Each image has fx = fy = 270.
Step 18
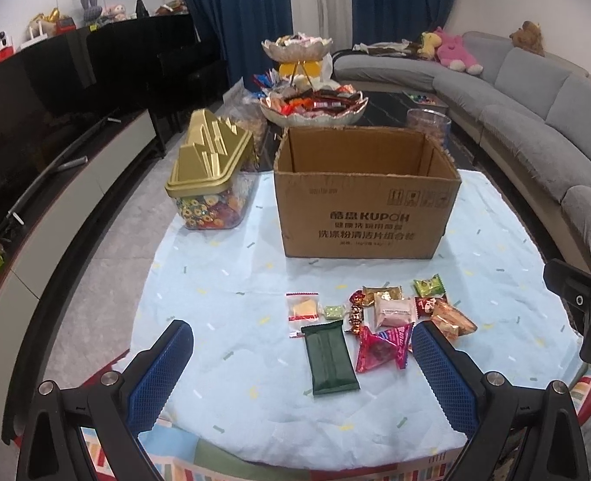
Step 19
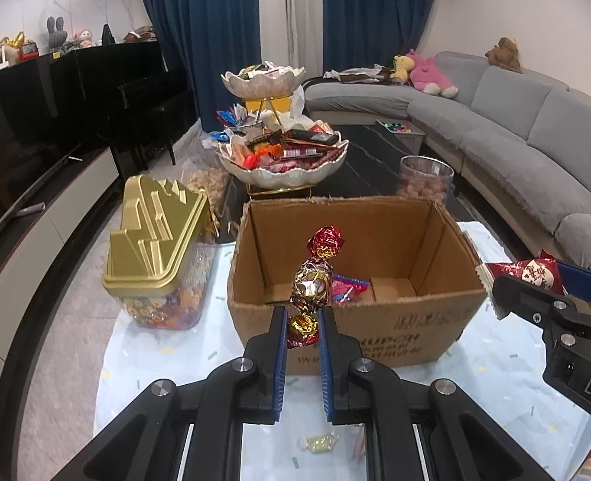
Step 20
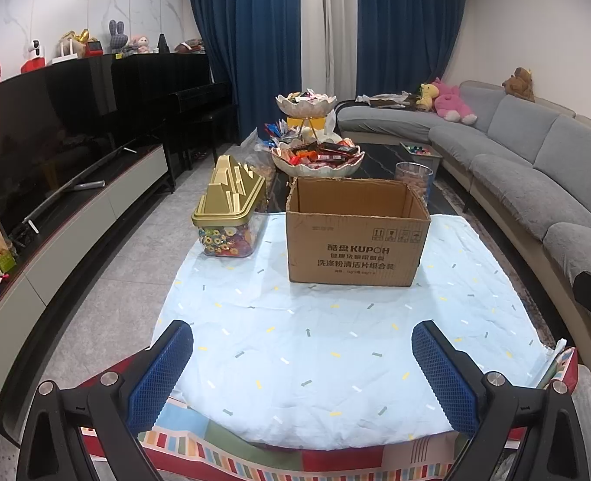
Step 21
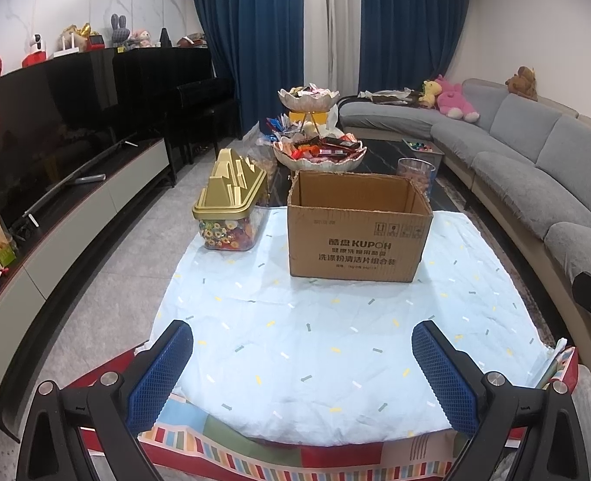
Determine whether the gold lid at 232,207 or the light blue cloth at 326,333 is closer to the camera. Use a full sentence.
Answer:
For the gold lid at 232,207 versus the light blue cloth at 326,333, closer to the camera is the light blue cloth.
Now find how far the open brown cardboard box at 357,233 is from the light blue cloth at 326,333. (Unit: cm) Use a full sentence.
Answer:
The distance from the light blue cloth at 326,333 to the open brown cardboard box at 357,233 is 16.4 cm.
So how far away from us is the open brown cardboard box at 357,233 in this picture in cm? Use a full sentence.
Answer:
The image puts the open brown cardboard box at 357,233 at a depth of 41.5 cm.
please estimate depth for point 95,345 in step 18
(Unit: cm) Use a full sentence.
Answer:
Point 95,345 in step 18 appears at a camera distance of 75.2 cm.
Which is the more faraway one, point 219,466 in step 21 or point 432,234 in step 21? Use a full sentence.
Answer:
Of the pair point 219,466 in step 21 and point 432,234 in step 21, the one farther out is point 432,234 in step 21.
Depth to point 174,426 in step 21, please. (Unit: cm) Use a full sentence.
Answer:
Point 174,426 in step 21 sits 23.8 cm from the camera.
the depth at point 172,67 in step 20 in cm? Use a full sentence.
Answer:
The camera sees point 172,67 in step 20 at a depth of 177.6 cm.
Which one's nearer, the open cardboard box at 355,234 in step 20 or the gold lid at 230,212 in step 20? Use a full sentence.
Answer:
Checking the open cardboard box at 355,234 in step 20 against the gold lid at 230,212 in step 20, the one with less depth is the open cardboard box.
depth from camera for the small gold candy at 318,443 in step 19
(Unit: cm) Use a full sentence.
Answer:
Along the camera's viewing axis, the small gold candy at 318,443 in step 19 is 22.3 cm out.
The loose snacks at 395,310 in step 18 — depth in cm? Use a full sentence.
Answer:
The loose snacks at 395,310 in step 18 lies at roughly 30.6 cm from the camera.
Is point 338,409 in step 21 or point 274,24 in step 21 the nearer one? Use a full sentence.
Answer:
Looking at point 338,409 in step 21 and point 274,24 in step 21, the camera sits closer to point 338,409 in step 21.
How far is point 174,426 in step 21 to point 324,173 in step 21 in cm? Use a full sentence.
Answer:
Point 324,173 in step 21 lies at a distance from point 174,426 in step 21 of about 49.5 cm.
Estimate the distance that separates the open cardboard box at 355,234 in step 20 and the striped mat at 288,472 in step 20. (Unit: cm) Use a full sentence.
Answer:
The vector from the open cardboard box at 355,234 in step 20 to the striped mat at 288,472 in step 20 has a length of 38.4 cm.
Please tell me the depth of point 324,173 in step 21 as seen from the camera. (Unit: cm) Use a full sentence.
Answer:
The distance from the camera to point 324,173 in step 21 comes out to 51.5 cm.
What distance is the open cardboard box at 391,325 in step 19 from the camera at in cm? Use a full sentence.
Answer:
The depth of the open cardboard box at 391,325 in step 19 is 21.0 cm.
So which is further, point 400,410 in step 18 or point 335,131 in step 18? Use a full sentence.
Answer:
Between point 400,410 in step 18 and point 335,131 in step 18, the one lying at greater depth is point 335,131 in step 18.
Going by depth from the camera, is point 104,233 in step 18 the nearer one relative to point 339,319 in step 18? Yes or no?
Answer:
No
